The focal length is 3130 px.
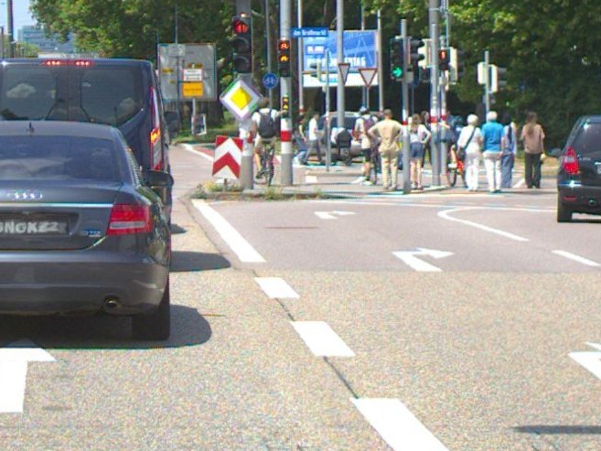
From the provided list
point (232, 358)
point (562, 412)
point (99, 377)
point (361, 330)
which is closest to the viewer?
point (562, 412)

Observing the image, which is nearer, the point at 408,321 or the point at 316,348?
the point at 316,348

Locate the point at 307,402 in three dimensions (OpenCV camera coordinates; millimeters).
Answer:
(35, 916, 16420)

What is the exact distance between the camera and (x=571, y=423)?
1548cm

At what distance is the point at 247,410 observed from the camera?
52.1 feet

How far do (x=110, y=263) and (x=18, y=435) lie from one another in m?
4.98

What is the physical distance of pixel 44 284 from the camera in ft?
63.0

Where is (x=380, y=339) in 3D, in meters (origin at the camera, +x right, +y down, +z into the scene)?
(0.53, 0.75, 20.85)

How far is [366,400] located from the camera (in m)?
16.6

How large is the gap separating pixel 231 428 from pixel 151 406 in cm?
108

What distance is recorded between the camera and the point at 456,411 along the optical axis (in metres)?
15.9

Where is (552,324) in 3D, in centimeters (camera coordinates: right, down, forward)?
(179, 69, 2243)

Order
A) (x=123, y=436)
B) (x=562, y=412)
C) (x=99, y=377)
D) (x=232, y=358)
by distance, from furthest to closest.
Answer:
1. (x=232, y=358)
2. (x=99, y=377)
3. (x=562, y=412)
4. (x=123, y=436)

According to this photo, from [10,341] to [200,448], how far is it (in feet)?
20.1

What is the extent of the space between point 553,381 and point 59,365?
9.55 feet

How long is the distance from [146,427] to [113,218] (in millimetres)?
4626

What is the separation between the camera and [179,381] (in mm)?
17494

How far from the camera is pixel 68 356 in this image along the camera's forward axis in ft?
62.8

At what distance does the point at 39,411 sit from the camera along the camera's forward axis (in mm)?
15616

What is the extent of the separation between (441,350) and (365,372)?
1864mm

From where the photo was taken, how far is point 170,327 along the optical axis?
65.3 ft

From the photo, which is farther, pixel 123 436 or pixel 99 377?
pixel 99 377

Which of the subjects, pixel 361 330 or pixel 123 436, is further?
pixel 361 330
